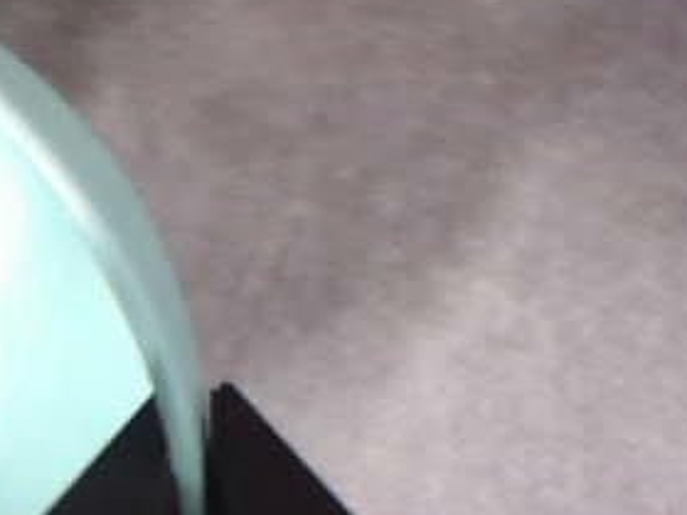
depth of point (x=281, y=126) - 175 millimetres
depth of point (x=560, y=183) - 175 millimetres
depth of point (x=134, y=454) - 105 millimetres
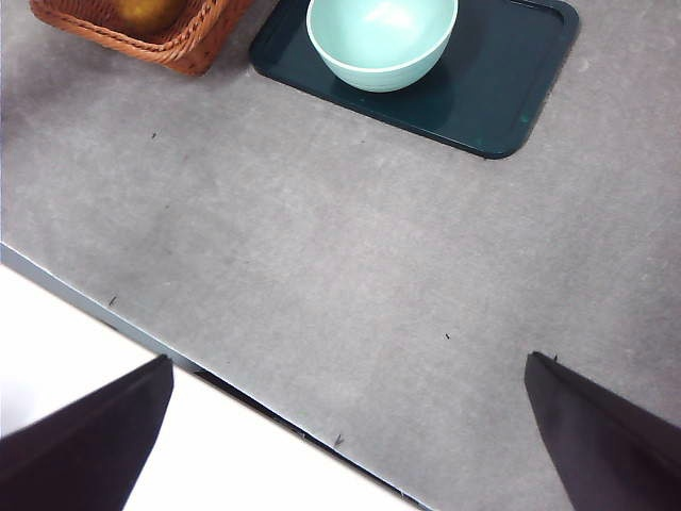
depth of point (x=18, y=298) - 415 millimetres
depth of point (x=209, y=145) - 437 millimetres
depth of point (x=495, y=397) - 333 millimetres
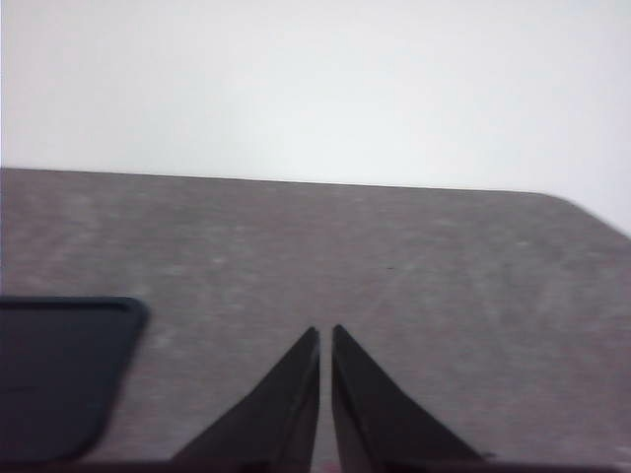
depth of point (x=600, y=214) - 799 millimetres
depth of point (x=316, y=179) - 737 millimetres
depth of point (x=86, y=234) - 505 millimetres
